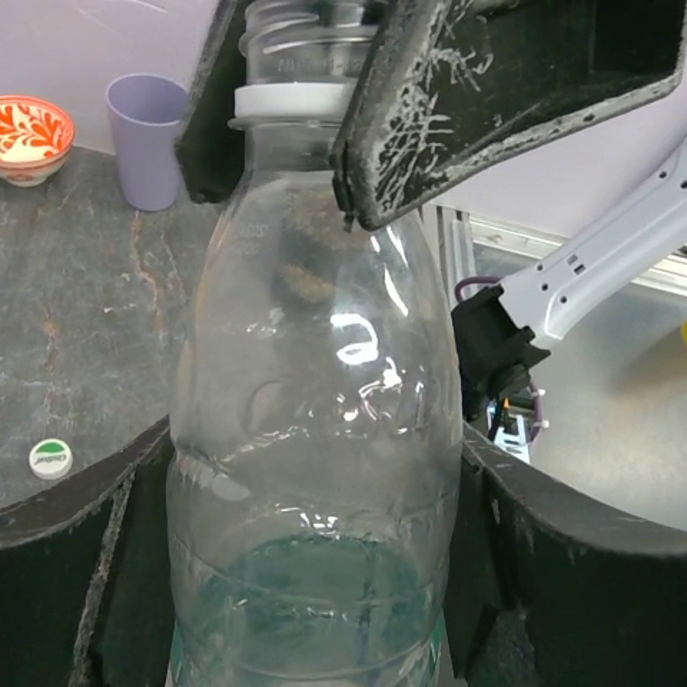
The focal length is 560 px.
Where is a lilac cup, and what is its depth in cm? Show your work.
Position in the image: (146, 139)
Opposite edges: (146, 73), (146, 211)
Size in the image = 211 - 73 = 138 px
Real size ≈ 14.5 cm
Depth = focal length * real size / size in the image = 560 * 14.5 / 138 = 58.8 cm
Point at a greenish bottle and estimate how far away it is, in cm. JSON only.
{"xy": [311, 431], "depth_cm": 8.6}
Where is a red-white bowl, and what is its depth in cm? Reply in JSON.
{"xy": [15, 136], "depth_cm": 63.4}
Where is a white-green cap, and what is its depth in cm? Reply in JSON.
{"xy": [50, 455], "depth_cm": 46.0}
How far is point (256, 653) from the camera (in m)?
0.091
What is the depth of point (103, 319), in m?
0.557
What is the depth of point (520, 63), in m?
0.095
